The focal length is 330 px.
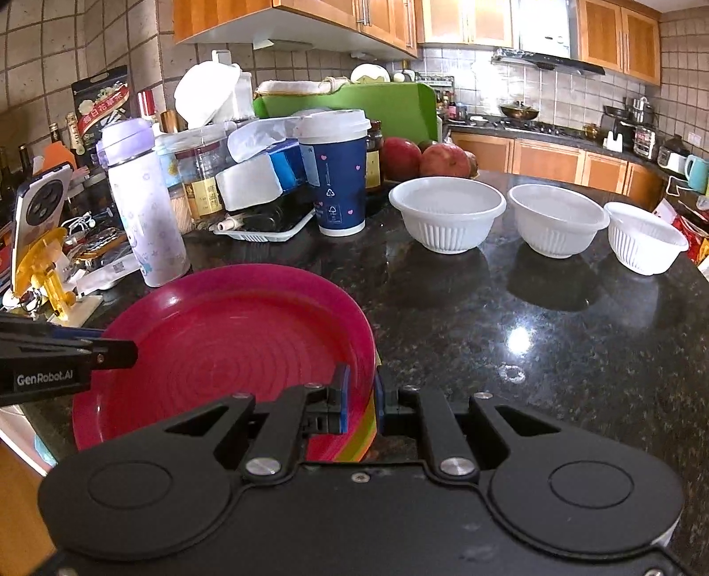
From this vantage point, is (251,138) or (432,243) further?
(251,138)

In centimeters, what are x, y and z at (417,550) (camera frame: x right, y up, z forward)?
(0.8, -3.8, 3.7)

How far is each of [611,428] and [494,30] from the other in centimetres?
286.3

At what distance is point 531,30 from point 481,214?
2732 millimetres

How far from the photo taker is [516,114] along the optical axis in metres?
2.198

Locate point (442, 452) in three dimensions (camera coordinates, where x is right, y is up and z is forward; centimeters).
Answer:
(1.6, -3.3, 6.0)

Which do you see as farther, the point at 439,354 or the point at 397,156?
the point at 397,156

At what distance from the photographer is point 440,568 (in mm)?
33

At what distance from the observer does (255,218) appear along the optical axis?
385 millimetres

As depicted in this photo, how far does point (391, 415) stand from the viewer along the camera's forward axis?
0.092 meters

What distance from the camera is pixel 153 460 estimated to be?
5.1cm

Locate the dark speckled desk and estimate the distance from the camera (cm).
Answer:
(531, 337), 24.4 cm

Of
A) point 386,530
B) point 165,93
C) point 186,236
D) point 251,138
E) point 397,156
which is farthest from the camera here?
point 165,93

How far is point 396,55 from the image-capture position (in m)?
1.958

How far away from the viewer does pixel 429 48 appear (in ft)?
7.656

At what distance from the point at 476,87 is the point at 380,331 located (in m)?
3.042

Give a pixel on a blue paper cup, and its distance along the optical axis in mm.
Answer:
(335, 173), 354 mm

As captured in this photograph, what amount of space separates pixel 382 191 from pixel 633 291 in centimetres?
36.1

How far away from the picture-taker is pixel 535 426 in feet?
0.229
